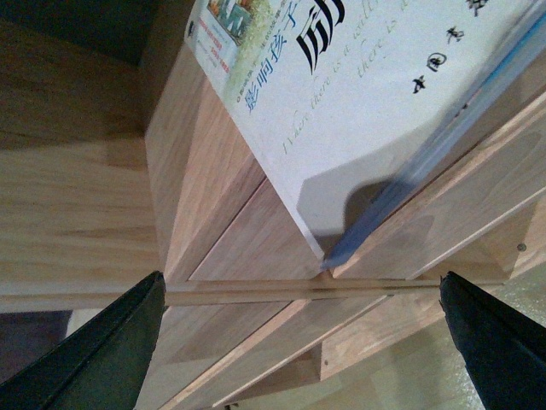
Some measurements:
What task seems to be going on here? Handling a book on a wooden rack
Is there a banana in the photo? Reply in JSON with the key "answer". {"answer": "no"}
How much farther from the viewer is the point at 2,211 than the point at 380,128 (meters)? 0.12
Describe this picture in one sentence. Two dark gripper fingers are near a wooden rack or shelf holding a white book with Chinese characters on its cover.
Find the depth of the point @ 367,95. (in meters) 0.10
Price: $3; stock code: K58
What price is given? $3
